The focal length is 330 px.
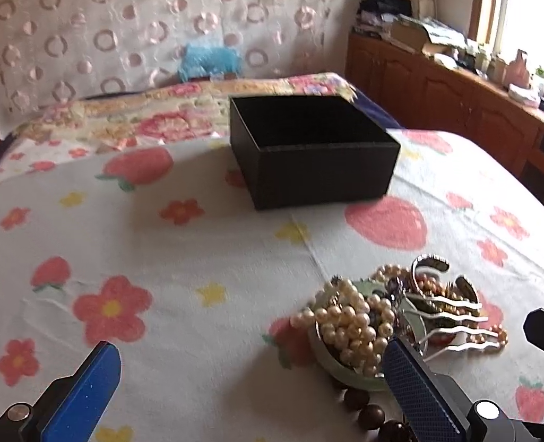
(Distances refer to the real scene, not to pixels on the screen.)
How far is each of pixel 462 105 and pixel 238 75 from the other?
130.8 centimetres

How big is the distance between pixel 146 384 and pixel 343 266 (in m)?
0.151

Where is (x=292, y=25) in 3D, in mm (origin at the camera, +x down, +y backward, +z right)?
(-1281, -1862, 148)

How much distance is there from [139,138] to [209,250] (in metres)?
0.821

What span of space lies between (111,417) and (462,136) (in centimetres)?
166.6

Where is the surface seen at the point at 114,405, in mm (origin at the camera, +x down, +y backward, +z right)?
(96, -137, -83)

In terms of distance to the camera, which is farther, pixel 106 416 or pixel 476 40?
pixel 476 40

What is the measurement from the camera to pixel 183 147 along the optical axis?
1.140 ft

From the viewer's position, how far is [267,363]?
6.58 inches

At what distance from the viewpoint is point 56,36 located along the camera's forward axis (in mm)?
1411

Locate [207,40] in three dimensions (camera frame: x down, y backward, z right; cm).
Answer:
(-115.3, -181.7, -38.8)

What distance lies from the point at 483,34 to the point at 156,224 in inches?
84.71

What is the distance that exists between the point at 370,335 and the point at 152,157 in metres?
0.283

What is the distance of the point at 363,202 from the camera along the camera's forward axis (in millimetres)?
289

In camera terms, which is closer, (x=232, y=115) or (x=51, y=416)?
(x=51, y=416)

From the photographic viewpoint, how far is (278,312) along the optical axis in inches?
7.65

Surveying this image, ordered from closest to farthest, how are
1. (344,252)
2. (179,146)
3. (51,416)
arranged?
(51,416) → (344,252) → (179,146)

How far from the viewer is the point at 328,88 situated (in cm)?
135.6

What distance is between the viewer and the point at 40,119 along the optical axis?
3.361 feet

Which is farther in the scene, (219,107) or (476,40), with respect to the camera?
(476,40)

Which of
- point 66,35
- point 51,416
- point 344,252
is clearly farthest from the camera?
point 66,35

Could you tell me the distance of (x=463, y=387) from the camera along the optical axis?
15.6 centimetres

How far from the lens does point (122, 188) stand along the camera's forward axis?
28.4 cm
